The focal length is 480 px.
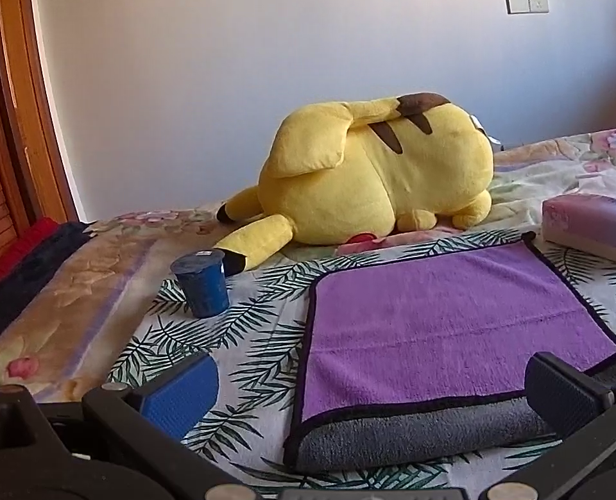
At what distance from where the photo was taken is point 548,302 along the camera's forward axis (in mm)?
428

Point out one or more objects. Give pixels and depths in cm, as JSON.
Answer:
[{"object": "tissue pack", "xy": [607, 227], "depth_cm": 46.9}, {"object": "leaf-print cloth", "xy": [255, 352], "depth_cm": 46.4}, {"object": "blue cup", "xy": [203, 283], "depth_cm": 54.0}, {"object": "yellow plush toy", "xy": [370, 181], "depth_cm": 71.0}, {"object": "purple towel", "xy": [453, 315], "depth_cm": 44.8}]

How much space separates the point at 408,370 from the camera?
0.386 m

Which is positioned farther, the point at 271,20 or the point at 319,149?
the point at 271,20

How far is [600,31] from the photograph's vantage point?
4.713ft

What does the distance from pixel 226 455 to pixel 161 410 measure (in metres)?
0.243

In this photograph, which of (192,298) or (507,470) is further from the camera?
(192,298)

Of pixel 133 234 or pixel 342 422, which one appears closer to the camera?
pixel 342 422

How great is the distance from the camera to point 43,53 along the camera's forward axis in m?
1.616

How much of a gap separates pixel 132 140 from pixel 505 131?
1.426 m

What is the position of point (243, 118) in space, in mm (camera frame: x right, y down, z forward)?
(-243, -476, 1692)

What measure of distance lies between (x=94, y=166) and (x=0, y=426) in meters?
1.936

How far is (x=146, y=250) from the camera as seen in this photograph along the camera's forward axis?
0.812m

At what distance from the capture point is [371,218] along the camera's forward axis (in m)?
0.713

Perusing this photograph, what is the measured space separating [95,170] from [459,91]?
1451mm

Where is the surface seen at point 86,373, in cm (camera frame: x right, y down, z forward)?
(-26.3, 14.2, 50.4)

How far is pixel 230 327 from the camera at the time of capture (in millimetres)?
524

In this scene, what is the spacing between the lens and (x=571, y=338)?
368mm
